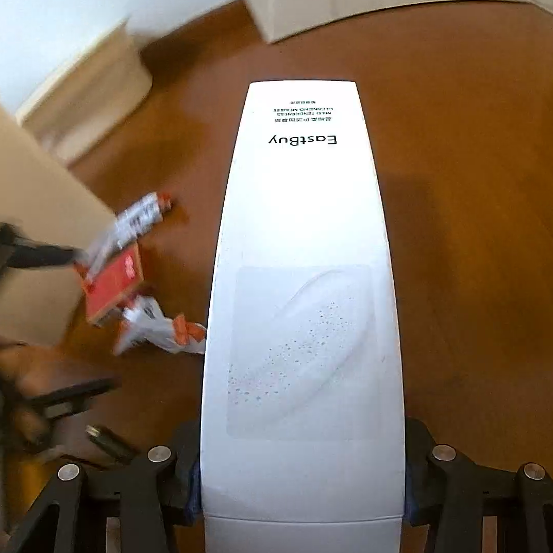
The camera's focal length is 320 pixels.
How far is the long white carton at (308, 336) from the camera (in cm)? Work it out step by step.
Real size ~ 5.1 cm
Endpoints: (206, 336), (399, 336)
Size in pixels = 399 - 206 = 193 px
Depth = focal length * real size / size in pixels = 320 * 5.1 / 193 = 8.5 cm
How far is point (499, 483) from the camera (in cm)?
6.2
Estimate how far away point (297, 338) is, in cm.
8.2
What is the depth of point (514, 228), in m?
0.19
